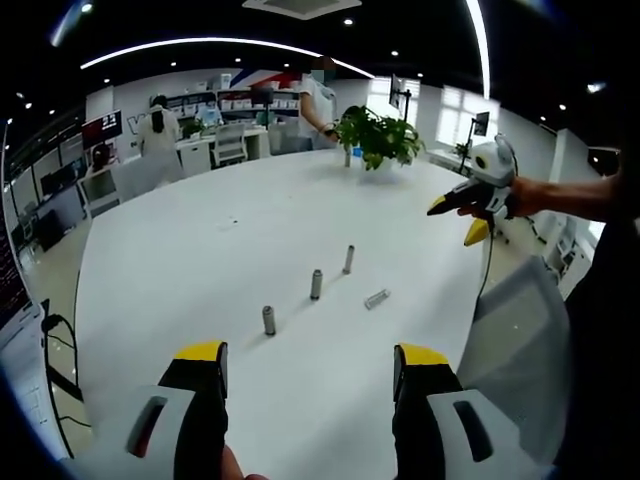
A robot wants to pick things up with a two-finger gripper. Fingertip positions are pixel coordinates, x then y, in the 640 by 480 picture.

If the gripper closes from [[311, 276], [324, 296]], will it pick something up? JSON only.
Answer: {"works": true}

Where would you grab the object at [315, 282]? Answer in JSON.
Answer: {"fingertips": [[304, 291], [327, 281]]}

